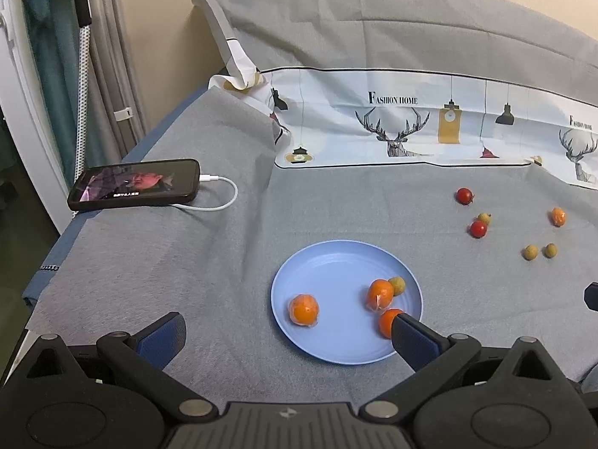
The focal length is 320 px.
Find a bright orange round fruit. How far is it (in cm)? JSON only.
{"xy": [383, 326], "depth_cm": 35.7}
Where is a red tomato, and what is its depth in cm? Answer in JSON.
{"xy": [464, 195], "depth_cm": 54.5}
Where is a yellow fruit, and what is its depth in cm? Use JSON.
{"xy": [397, 282], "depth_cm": 39.9}
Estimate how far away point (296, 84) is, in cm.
65.8
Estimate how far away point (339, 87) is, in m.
0.660
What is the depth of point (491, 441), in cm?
4.3
